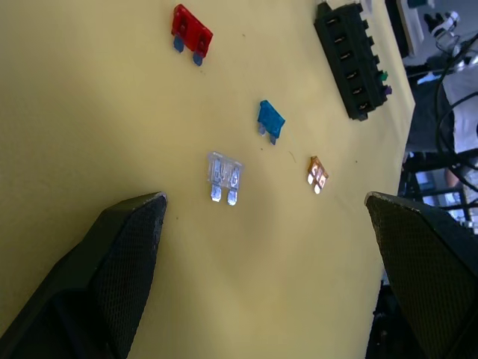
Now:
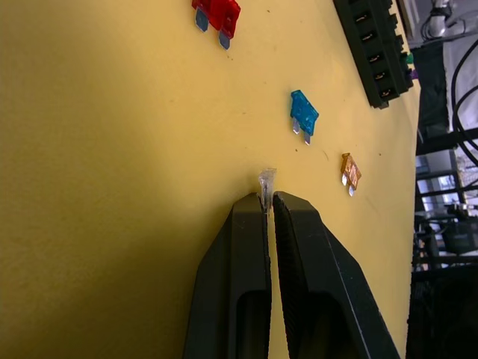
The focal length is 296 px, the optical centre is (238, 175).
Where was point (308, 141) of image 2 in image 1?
[273, 143]
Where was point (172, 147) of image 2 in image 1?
[147, 138]
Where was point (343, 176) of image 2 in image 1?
[310, 175]
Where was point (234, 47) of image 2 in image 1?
[207, 64]
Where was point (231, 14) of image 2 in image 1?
[204, 39]
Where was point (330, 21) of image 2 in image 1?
[309, 41]
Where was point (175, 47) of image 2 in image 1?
[155, 64]
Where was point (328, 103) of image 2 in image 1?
[300, 113]
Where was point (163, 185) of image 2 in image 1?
[138, 164]
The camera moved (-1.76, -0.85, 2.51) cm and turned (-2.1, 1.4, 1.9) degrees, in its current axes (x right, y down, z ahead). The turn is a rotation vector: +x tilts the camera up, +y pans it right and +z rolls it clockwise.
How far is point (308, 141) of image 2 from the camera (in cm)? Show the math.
Match in image 1: (273, 143)
Lens distortion: small
Corrected for the turn = (273, 143) rotated by (2.1, -1.4, -1.9) degrees = (265, 131)
Disparity in x = 265 - 308 = -43 px
Pixels from centre = 265 - 238 = 27 px
Depth = (focal length * move right - pixels from centre * move ahead) / disparity = (296 * (-1.76) - 27 * 2.51) / (-43) = (-520.96 - 67.77) / (-43) = -588.73 / (-43) = 13.7 cm
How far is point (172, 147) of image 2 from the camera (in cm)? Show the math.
Match in image 1: (147, 138)
Lens distortion: small
Corrected for the turn = (147, 138) rotated by (2.1, -1.4, -1.9) degrees = (137, 130)
Disparity in x = 137 - 172 = -35 px
Pixels from centre = 137 - 238 = -101 px
Depth = (focal length * move right - pixels from centre * move ahead) / disparity = (296 * (-1.76) - (-101) * 2.51) / (-35) = (-520.96 - (-253.51)) / (-35) = -267.45 / (-35) = 7.6 cm
